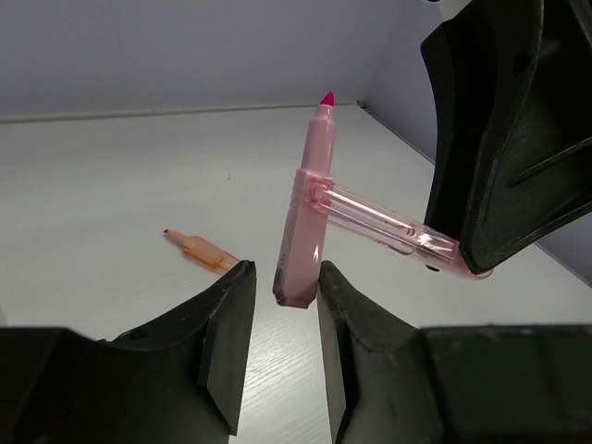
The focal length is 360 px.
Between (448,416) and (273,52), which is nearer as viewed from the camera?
(448,416)

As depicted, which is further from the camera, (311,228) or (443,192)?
(443,192)

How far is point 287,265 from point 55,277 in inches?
12.94

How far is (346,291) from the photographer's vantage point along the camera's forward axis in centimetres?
10.5

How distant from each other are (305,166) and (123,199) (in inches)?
15.53

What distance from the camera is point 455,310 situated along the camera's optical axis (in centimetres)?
47.2

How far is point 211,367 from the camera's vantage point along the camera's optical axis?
7.9 centimetres

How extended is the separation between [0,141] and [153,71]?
0.831 ft

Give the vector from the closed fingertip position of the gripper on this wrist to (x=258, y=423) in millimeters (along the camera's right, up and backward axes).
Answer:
(-29, -151, -158)

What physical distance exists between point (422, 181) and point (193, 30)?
0.493 meters

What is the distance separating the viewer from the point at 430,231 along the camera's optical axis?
0.131 meters

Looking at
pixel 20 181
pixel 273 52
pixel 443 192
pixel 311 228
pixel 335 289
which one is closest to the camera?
pixel 335 289

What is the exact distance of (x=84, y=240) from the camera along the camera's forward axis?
39.3 centimetres

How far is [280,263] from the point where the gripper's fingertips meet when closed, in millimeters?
20

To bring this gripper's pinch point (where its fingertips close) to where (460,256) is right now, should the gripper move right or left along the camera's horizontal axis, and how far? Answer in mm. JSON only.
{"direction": "right", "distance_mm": 65}

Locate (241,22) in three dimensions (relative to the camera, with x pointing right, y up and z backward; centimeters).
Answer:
(-10.2, 36.6, -64.3)

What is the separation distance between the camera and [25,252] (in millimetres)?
364

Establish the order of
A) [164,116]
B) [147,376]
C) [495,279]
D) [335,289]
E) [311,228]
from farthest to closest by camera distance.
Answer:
[164,116], [495,279], [311,228], [335,289], [147,376]

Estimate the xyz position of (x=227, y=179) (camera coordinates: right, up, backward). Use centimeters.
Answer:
(-10.7, 7.0, -53.9)

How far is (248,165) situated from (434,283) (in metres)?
0.333

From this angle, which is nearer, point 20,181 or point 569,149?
point 569,149

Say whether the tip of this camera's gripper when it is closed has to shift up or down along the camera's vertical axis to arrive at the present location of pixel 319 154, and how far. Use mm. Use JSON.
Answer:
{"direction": "up", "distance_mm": 42}

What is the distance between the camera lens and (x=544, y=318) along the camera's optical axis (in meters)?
0.508

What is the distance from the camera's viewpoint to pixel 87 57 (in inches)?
21.42

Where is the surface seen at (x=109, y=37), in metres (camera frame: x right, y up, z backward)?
(-0.287, 0.288, -0.543)

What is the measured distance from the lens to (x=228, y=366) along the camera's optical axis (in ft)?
0.319

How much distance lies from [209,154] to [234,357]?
1.677 ft
